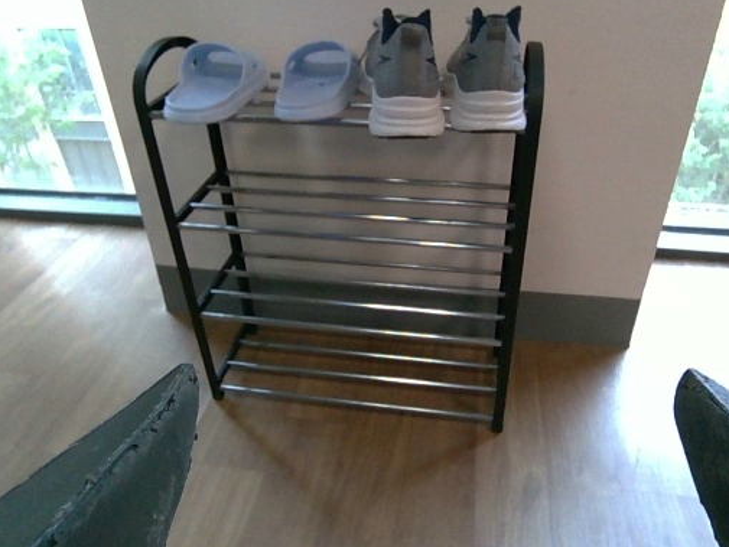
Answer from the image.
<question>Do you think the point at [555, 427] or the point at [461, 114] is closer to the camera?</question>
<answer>point at [461, 114]</answer>
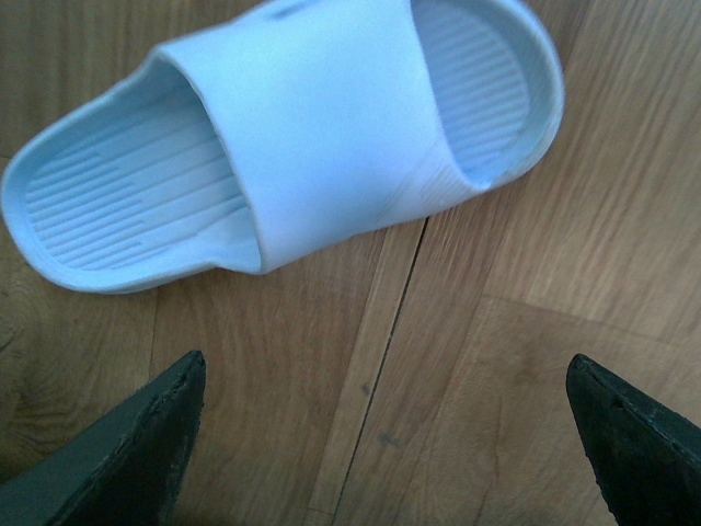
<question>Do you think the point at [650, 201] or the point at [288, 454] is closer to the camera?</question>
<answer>point at [650, 201]</answer>
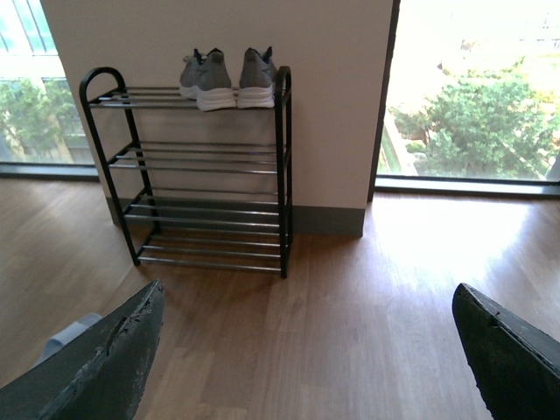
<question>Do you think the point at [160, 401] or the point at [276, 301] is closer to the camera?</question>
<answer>point at [160, 401]</answer>
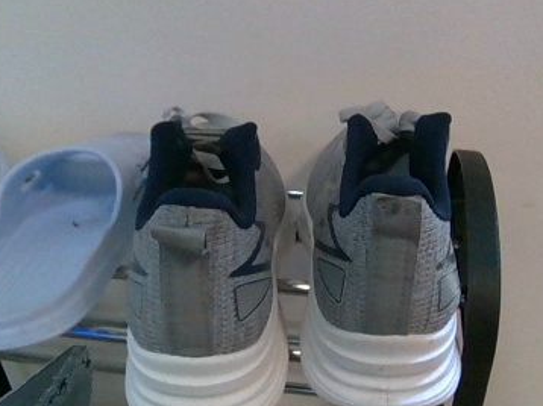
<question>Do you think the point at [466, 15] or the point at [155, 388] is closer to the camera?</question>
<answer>point at [155, 388]</answer>
